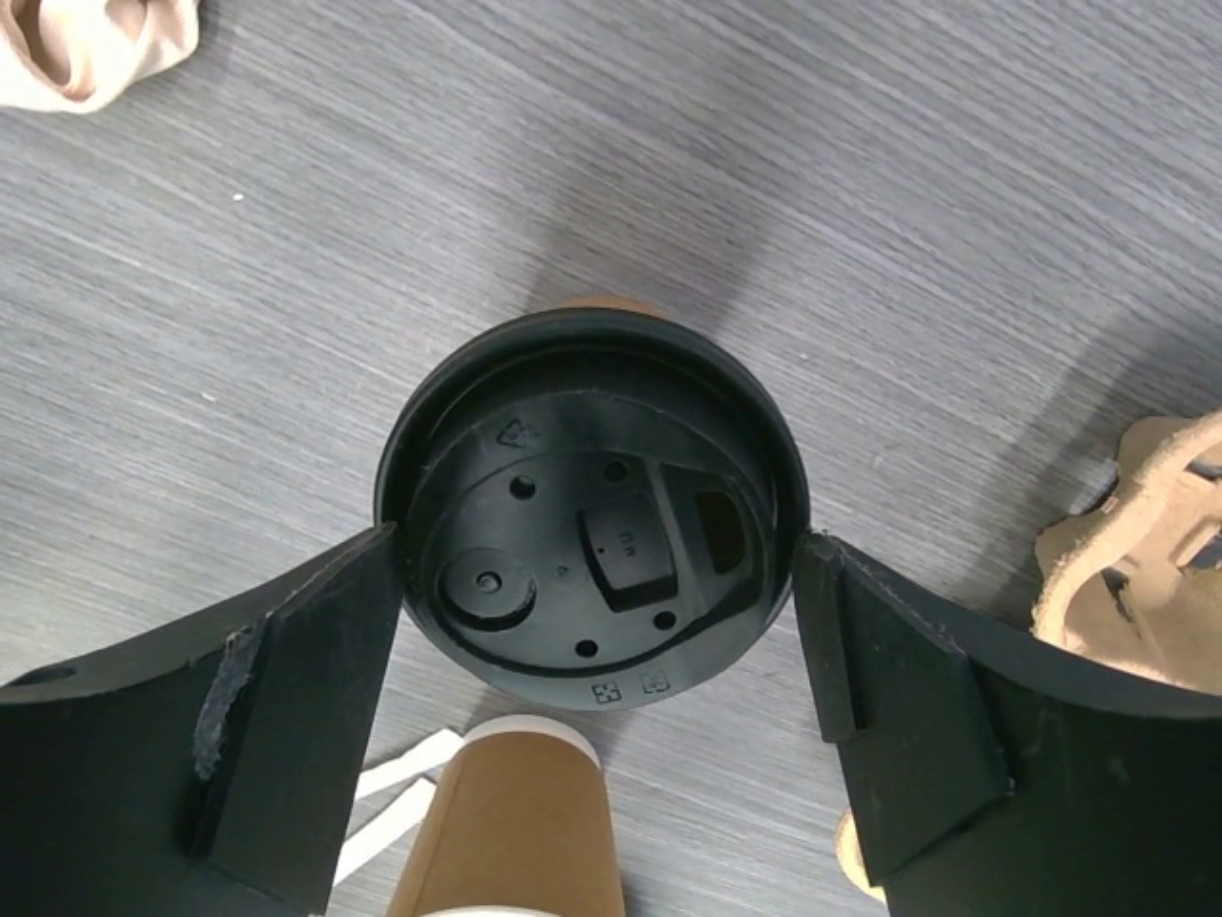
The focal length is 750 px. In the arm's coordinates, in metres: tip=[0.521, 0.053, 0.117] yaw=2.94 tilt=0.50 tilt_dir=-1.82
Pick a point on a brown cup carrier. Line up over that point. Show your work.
Brown cup carrier: pixel (1131, 600)
Spot straight below the gripper: (599, 547)
Error right in the picture ≈ 0.189 m
Error up in the picture ≈ -0.071 m
Picture right, in the arm's axes = (cos(yaw), sin(yaw)) = (cos(2.94), sin(2.94)) = (-0.980, 0.200)
Picture up, in the arm's axes = (-sin(yaw), cos(yaw)) = (-0.200, -0.980)
Move = error right · picture right + error up · picture up = 0.189 · (-0.980, 0.200) + (-0.071) · (-0.200, -0.980) = (-0.171, 0.107) m
Goal = tip + move = (0.521, 0.053) + (-0.171, 0.107) = (0.350, 0.160) m
Length of the move = √((-0.171)² + 0.107²) = 0.202 m
Lined up to begin with (within 0.02 m)? 0.202 ≥ 0.02, so no
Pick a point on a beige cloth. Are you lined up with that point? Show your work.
Beige cloth: pixel (69, 52)
Spot straight below the gripper: (599, 547)
Error right in the picture ≈ -0.125 m
Error up in the picture ≈ 0.096 m
Picture right, in the arm's axes = (cos(yaw), sin(yaw)) = (cos(2.94), sin(2.94)) = (-0.980, 0.200)
Picture up, in the arm's axes = (-sin(yaw), cos(yaw)) = (-0.200, -0.980)
Move = error right · picture right + error up · picture up = -0.125 · (-0.980, 0.200) + 0.096 · (-0.200, -0.980) = (0.103, -0.119) m
Goal = tip + move = (0.521, 0.053) + (0.103, -0.119) = (0.624, -0.066) m
Length of the move = √(0.103² + (-0.119)²) = 0.157 m
Lined up (within 0.02 m)? 0.157 ≥ 0.02, so no
